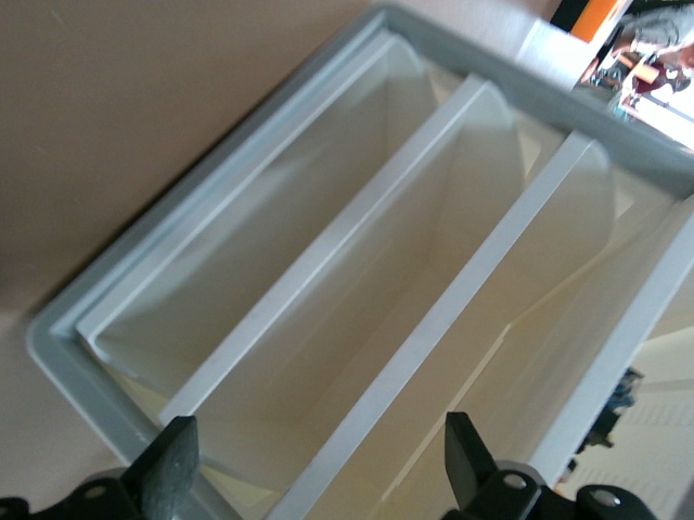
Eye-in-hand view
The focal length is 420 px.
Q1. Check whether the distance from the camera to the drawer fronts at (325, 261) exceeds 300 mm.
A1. No.

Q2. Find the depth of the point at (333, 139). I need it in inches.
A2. 10.6 in.

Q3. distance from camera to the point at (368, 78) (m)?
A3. 0.255 m.

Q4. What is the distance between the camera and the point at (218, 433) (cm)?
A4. 21.6 cm.

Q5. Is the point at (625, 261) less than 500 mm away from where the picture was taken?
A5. Yes.

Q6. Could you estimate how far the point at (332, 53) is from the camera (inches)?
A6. 9.4 in.

